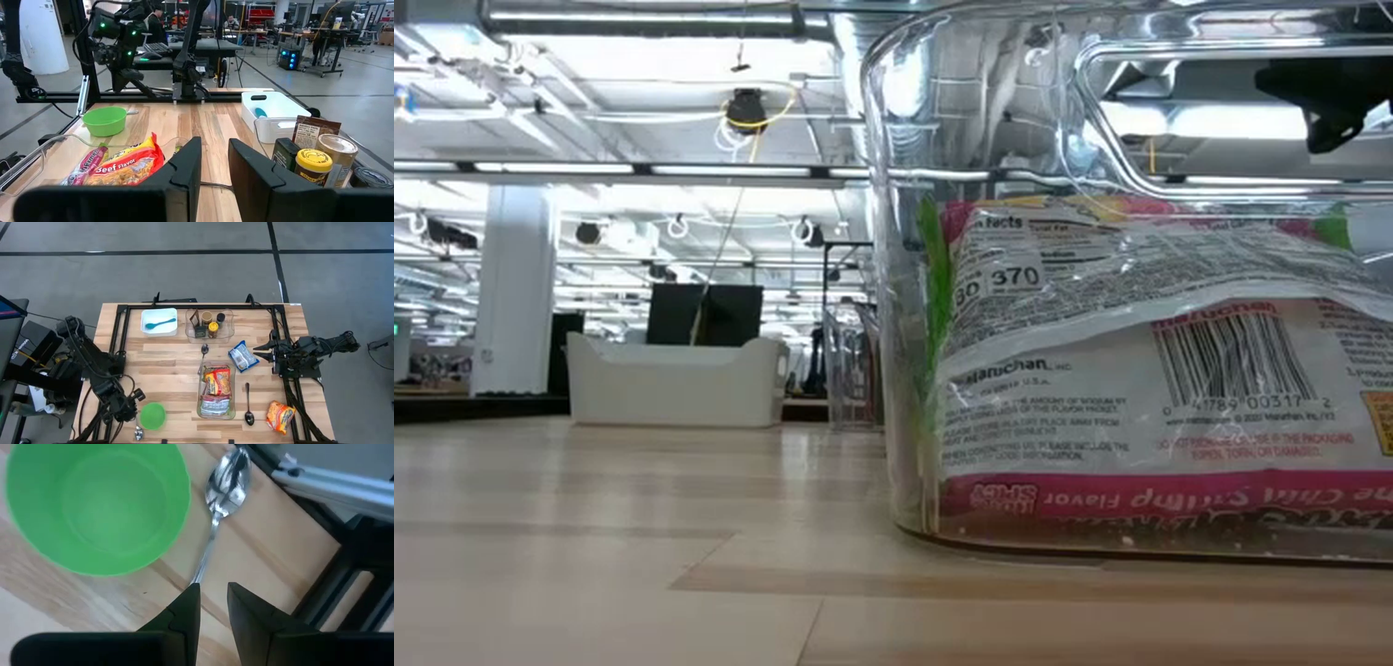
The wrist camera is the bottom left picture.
Prompt: remaining end effector advance to the small silver metal spoon at column 219, row 506?
Response: Approximately 8.7 centimeters

Prompt: My camera shows the small silver metal spoon at column 219, row 506; should I move up or down in this frame to point straight at it?
Response: Up

Prompt: Where is the small silver metal spoon at column 219, row 506 left-right relative to the gripper fingers, and how far?
Response: 0.9 centimeters to the right

